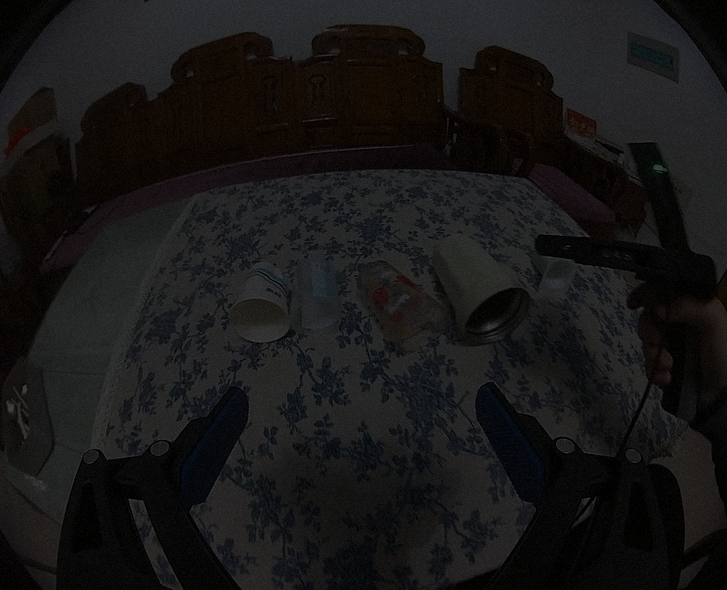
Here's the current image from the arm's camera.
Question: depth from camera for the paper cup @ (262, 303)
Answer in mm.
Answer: 294 mm

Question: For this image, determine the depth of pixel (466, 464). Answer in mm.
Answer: 224 mm

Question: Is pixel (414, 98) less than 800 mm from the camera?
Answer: no

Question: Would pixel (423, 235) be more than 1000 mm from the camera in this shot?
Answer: no

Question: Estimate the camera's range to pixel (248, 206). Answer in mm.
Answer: 563 mm

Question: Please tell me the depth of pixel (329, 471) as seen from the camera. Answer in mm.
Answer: 222 mm

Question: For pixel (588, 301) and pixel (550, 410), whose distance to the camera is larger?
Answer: pixel (588, 301)

